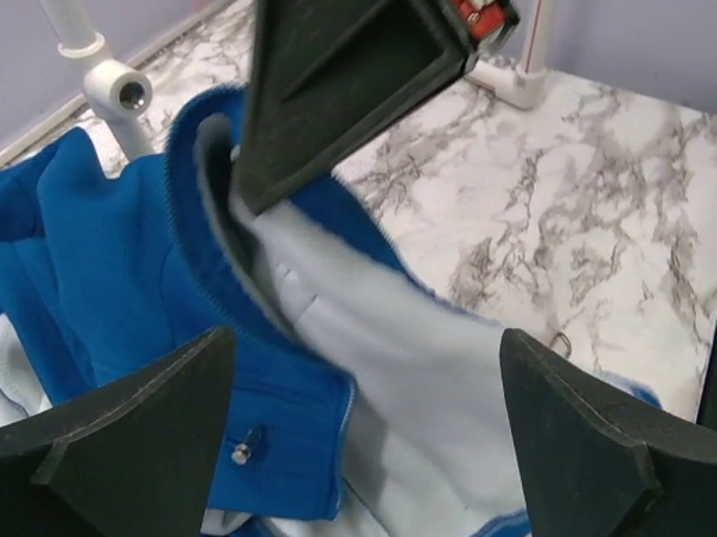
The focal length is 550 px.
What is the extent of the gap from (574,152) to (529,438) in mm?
530

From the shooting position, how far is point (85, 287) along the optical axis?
32.1 centimetres

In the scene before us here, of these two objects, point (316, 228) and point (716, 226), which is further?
point (716, 226)

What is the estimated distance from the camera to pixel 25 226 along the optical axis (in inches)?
16.69

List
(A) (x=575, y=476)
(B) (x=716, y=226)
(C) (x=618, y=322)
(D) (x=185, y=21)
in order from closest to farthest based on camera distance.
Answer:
(A) (x=575, y=476) → (C) (x=618, y=322) → (B) (x=716, y=226) → (D) (x=185, y=21)

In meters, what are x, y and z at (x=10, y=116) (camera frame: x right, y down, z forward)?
(-0.392, -0.172, 0.635)

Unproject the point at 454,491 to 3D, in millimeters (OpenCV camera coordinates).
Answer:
(66, 153, 367)

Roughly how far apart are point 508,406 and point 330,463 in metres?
0.205

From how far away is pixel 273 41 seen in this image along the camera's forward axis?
16.3 centimetres

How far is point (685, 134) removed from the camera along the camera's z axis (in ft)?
1.932

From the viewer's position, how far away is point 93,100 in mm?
433

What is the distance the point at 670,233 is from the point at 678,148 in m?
0.132

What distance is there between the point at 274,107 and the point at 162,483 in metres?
0.111

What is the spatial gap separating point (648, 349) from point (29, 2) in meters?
0.715

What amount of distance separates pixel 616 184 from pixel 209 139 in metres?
0.476

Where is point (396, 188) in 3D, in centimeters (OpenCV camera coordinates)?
(3.9, -8.2, 55.9)

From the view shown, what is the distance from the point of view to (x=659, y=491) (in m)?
0.060

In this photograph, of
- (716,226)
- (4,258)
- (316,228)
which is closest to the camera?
(316,228)

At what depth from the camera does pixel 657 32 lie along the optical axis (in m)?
0.612

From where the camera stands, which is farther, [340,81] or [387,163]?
[387,163]

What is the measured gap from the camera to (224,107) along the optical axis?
0.193 meters

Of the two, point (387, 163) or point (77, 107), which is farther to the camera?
point (77, 107)

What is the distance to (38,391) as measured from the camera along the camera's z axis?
1.169ft
